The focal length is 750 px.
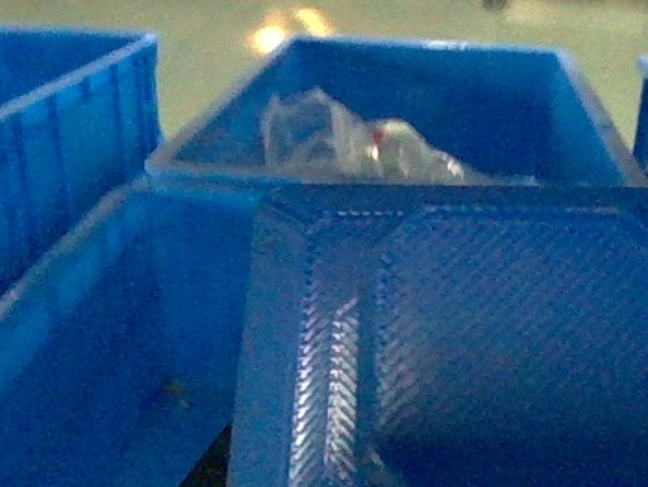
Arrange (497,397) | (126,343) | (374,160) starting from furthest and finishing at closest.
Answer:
(374,160) > (126,343) > (497,397)

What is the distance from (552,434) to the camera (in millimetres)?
63

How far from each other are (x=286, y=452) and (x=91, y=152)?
79.5 centimetres

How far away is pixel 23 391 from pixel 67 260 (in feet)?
0.246

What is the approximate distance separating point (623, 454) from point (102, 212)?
0.430 m

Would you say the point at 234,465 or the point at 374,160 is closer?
the point at 234,465

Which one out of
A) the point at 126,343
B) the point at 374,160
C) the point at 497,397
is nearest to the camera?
the point at 497,397

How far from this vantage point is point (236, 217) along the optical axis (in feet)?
1.638

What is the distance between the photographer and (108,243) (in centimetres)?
45.3

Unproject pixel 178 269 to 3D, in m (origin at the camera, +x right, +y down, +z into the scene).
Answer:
(-0.098, 0.018, 0.519)

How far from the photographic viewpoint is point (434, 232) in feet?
0.226

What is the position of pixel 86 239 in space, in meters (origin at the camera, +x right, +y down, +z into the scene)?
(-0.132, -0.002, 0.432)

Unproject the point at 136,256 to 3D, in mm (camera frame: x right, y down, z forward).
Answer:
(-118, 8, 488)

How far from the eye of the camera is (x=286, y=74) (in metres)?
0.864

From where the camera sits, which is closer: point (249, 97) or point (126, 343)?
point (126, 343)

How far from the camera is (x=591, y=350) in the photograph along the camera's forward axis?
6.5 cm

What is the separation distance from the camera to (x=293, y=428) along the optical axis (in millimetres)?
64

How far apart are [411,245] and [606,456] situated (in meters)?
0.025

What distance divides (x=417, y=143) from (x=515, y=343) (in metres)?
0.765

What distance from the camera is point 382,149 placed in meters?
0.816

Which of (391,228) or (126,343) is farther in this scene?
(126,343)

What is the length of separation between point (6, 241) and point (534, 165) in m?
0.594

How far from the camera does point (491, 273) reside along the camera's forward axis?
68 millimetres
